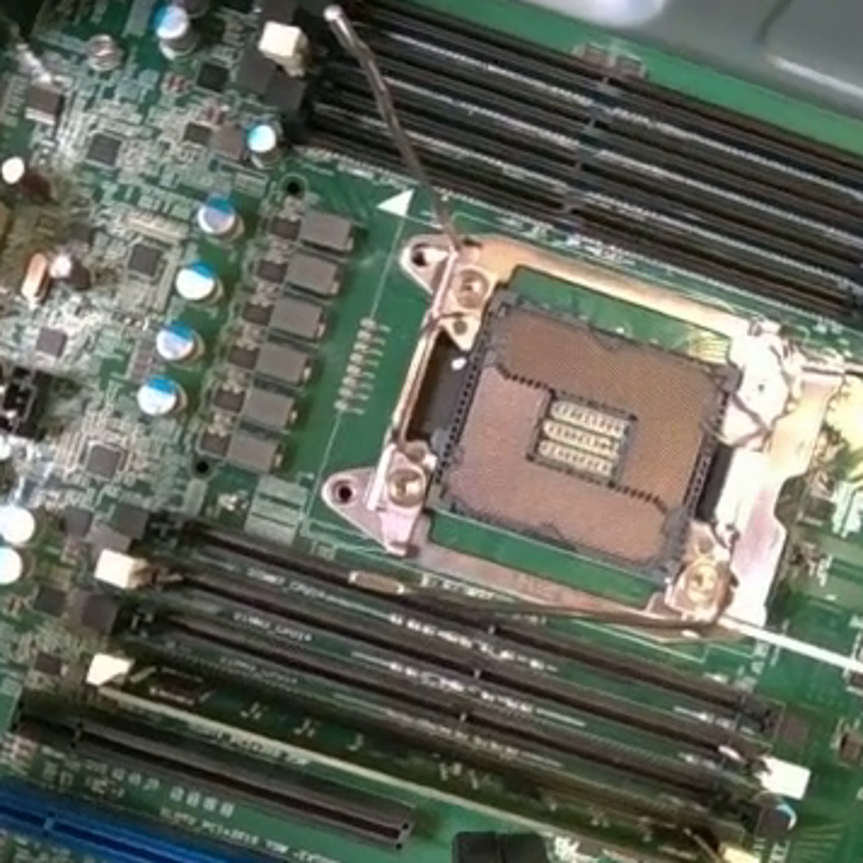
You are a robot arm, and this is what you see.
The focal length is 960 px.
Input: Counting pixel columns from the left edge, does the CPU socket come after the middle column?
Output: yes
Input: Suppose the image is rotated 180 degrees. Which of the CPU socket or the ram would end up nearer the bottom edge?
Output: the CPU socket
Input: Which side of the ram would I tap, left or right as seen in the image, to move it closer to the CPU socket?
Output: left
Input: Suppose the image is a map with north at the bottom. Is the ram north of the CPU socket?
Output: yes
